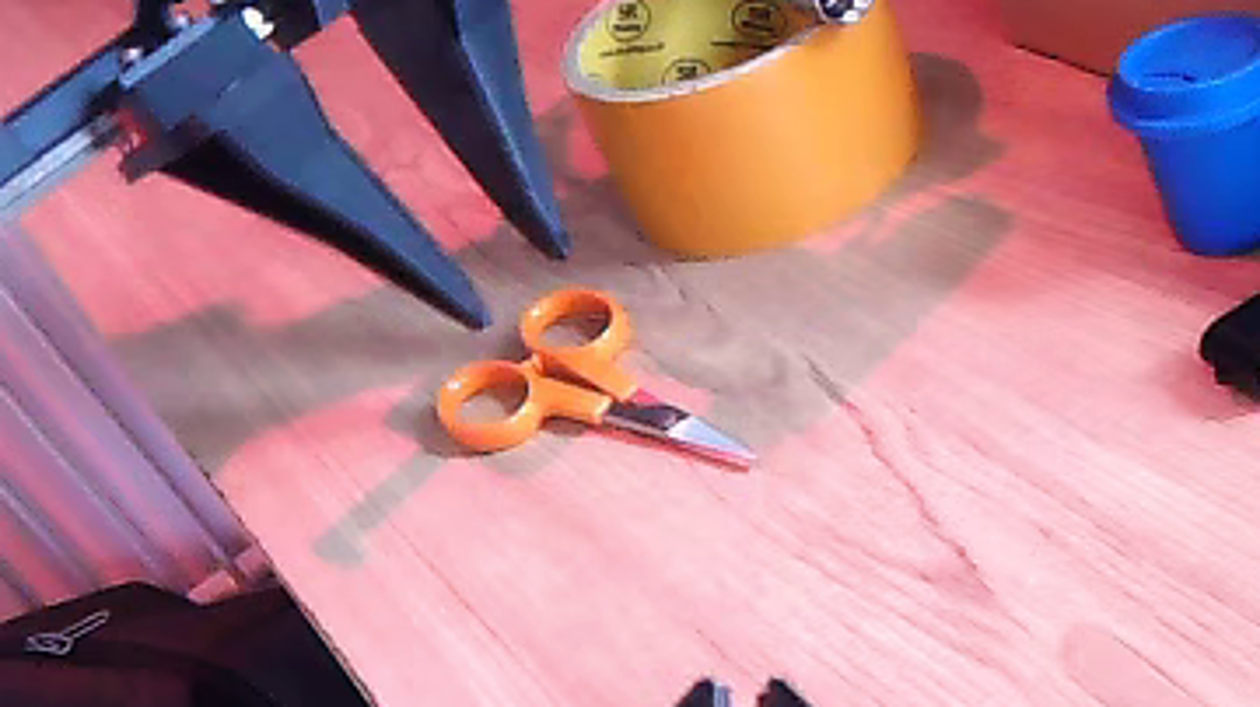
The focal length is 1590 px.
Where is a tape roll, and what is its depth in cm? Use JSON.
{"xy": [750, 124], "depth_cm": 38.4}
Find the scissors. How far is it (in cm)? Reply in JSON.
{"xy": [572, 379], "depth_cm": 38.9}
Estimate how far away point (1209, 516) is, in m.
0.286
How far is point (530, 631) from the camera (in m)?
0.331
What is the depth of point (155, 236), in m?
0.563
